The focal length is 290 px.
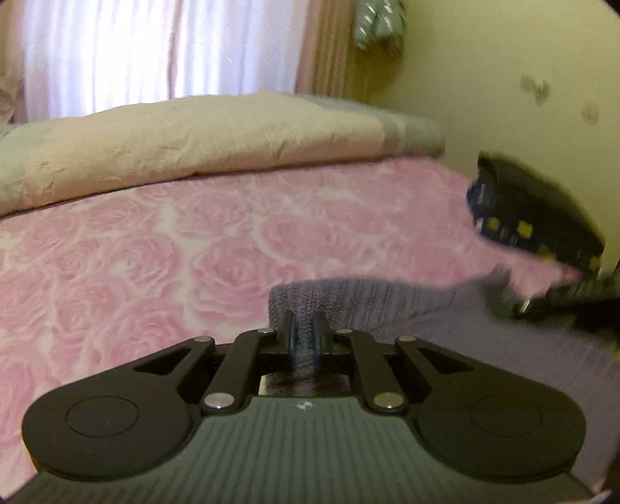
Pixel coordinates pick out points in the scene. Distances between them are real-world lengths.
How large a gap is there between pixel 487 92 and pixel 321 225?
59.74 inches

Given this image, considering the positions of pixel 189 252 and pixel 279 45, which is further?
pixel 279 45

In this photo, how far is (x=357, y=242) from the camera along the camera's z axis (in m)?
0.386

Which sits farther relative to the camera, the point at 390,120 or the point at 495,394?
the point at 390,120

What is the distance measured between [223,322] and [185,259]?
109mm

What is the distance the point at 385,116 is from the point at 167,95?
4.052 ft

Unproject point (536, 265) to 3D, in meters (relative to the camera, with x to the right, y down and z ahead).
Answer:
(0.396, 0.029, 0.379)

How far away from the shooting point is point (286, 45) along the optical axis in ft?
4.800

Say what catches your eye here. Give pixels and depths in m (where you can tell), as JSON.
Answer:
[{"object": "grey knitted garment", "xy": [387, 306]}, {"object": "pale cream quilt", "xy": [193, 140], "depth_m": 0.502}, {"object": "yellow wall", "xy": [484, 78], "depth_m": 1.190}, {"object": "pink rose-patterned blanket", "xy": [154, 248], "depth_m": 0.327}]

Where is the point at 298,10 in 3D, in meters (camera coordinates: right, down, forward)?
(-0.036, -1.477, 1.356)

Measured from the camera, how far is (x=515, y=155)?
1.178 metres

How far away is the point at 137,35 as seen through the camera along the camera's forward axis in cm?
104.4

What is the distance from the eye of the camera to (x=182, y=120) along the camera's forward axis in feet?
1.800

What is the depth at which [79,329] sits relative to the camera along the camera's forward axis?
0.204 meters

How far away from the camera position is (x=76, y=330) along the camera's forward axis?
0.663 feet

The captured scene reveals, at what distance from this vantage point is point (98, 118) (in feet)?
1.949

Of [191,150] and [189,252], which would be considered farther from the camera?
[191,150]

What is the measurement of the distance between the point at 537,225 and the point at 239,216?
1.664 feet
